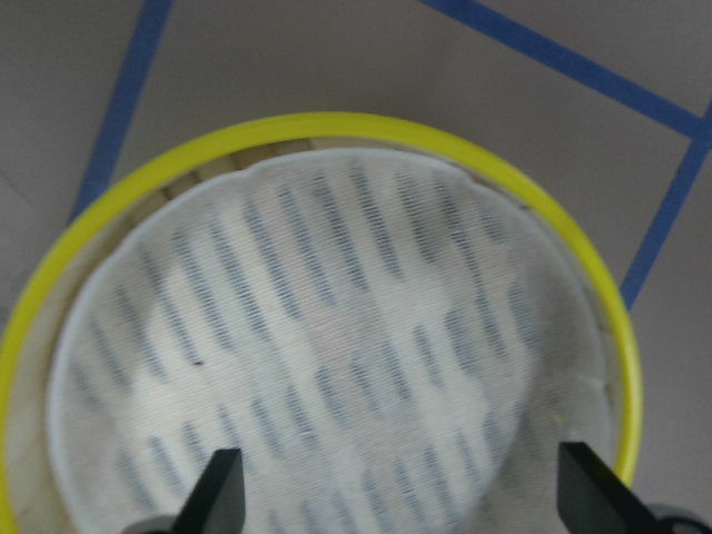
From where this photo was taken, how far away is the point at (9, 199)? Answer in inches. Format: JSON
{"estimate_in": 8.0}
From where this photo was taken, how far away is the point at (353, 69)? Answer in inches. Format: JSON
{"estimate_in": 8.2}
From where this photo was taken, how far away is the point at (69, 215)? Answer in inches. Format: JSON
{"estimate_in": 8.1}
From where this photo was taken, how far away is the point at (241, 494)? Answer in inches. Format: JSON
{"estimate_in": 5.7}
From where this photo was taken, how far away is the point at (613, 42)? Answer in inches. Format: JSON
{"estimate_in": 8.6}
